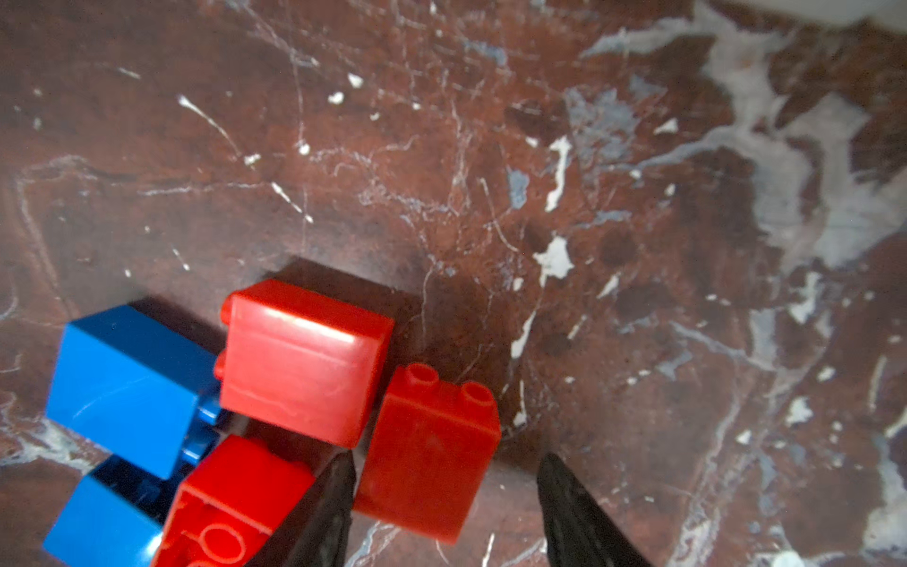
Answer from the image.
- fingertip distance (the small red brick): 19mm
